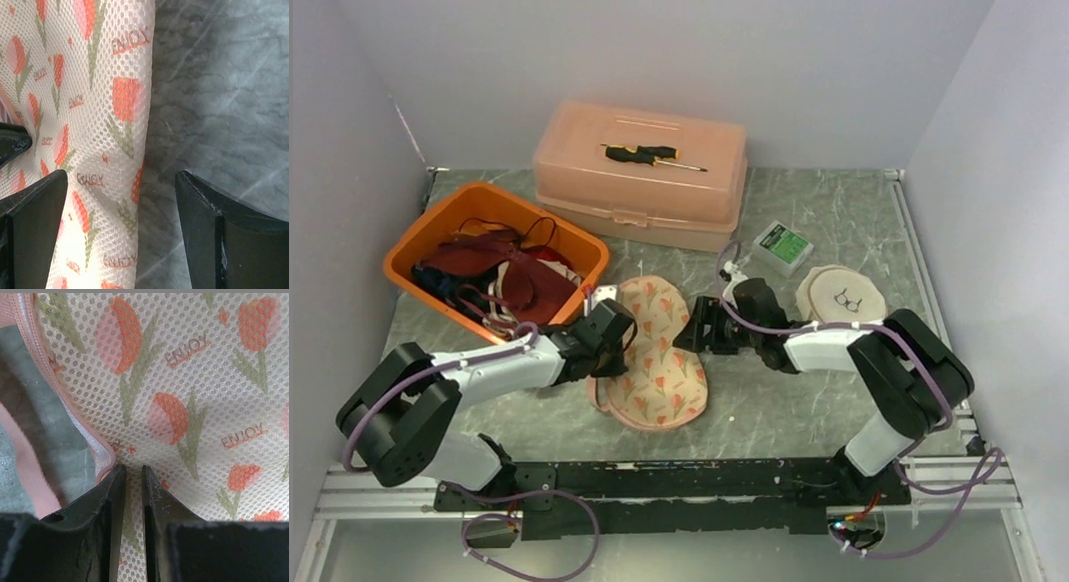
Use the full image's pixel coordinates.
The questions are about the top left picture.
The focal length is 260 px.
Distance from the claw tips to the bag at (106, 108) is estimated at 40 millimetres.
